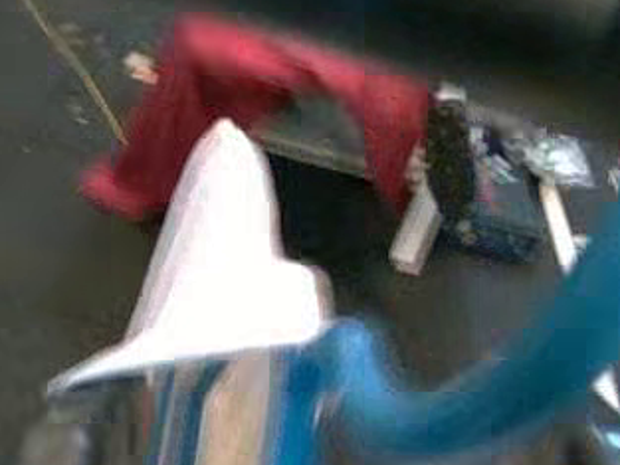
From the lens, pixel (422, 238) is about 139.5 cm away.
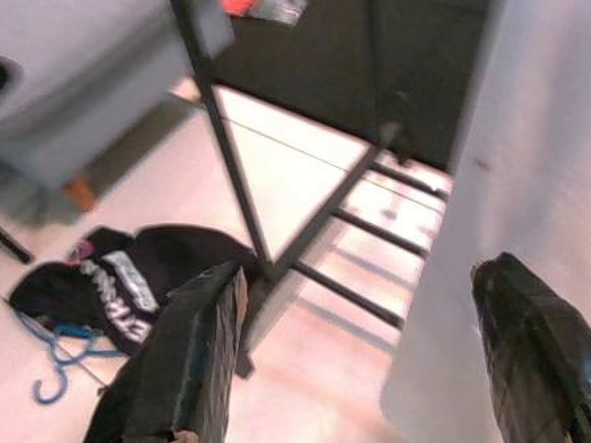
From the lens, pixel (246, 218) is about 62.5 cm away.
